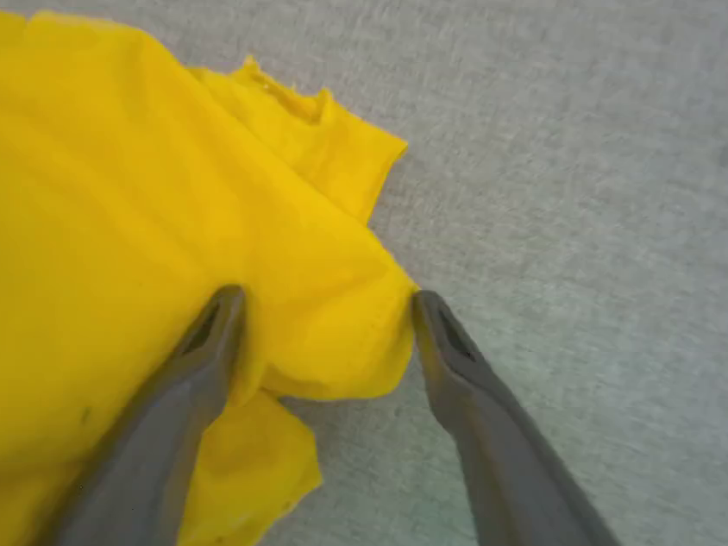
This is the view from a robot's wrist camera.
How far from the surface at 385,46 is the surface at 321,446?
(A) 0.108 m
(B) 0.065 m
(A)
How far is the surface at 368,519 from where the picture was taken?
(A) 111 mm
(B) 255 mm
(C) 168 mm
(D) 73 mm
(A)
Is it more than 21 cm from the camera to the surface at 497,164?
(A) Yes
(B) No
(B)
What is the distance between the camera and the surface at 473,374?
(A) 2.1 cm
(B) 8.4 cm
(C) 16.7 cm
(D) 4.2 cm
(B)
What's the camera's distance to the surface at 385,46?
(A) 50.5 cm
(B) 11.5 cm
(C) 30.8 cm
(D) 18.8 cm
(B)
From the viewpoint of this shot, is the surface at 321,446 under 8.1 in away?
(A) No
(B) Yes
(B)
